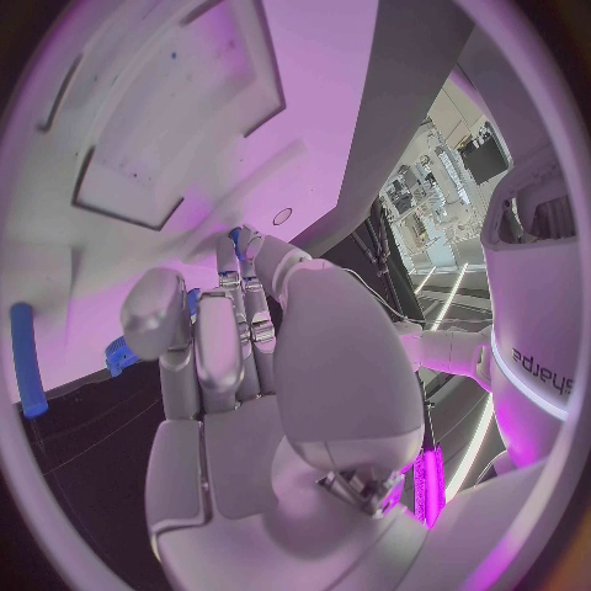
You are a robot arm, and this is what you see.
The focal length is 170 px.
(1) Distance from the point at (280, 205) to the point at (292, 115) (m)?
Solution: About 0.075 m, straight-line.
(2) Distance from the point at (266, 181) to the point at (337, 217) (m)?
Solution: About 0.243 m, straight-line.
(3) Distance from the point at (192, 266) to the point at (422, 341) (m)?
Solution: About 0.517 m, straight-line.
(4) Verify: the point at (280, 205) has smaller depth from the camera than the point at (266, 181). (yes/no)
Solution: No
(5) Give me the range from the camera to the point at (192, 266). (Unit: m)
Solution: That's 0.130 m.
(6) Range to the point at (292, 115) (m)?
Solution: About 0.068 m from the camera.
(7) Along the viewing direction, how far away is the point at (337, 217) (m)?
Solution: Roughly 0.310 m from the viewpoint.
